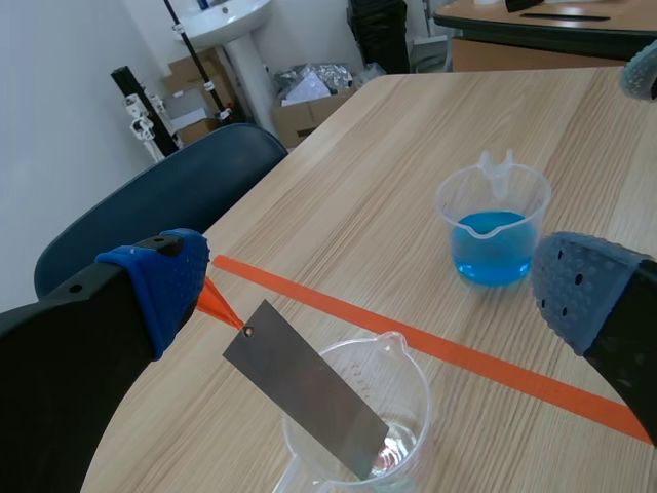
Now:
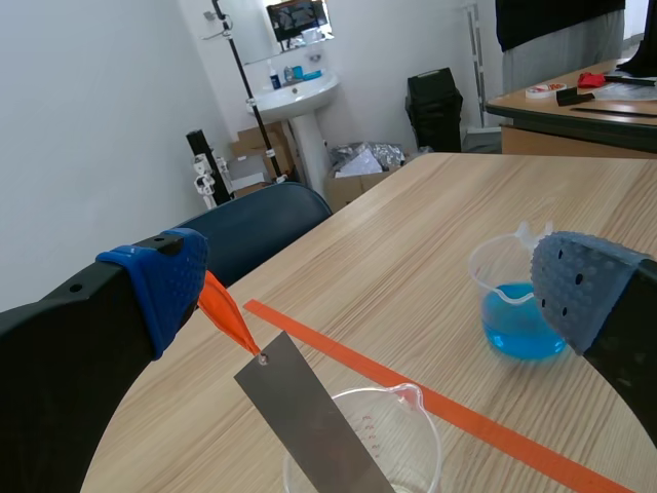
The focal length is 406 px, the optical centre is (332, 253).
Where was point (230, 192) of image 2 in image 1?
[172, 134]
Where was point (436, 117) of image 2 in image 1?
[381, 29]
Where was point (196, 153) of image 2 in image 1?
[126, 94]
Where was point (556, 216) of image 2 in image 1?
[513, 136]
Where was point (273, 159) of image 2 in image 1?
[213, 93]
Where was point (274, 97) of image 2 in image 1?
[203, 19]
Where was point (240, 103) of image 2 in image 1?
[166, 30]
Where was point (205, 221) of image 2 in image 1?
[156, 175]
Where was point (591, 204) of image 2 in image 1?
[546, 121]
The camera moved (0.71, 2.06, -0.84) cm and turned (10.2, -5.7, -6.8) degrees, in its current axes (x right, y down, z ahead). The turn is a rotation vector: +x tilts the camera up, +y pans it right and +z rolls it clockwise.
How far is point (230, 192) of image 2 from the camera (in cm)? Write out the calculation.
In image 1: (172, 134)
Lens distortion: small
Corrected for the turn = (172, 134) rotated by (-10.2, 5.7, 6.8) degrees = (232, 197)
Parallax in y = 197 - 192 = 5 px, too small to triangulate
Depth: about 213.2 cm
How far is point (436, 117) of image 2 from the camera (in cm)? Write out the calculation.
In image 1: (381, 29)
Lens distortion: small
Corrected for the turn = (381, 29) rotated by (-10.2, 5.7, 6.8) degrees = (438, 121)
Parallax in y = 121 - 117 = 4 px, too small to triangulate
Depth: about 240.8 cm
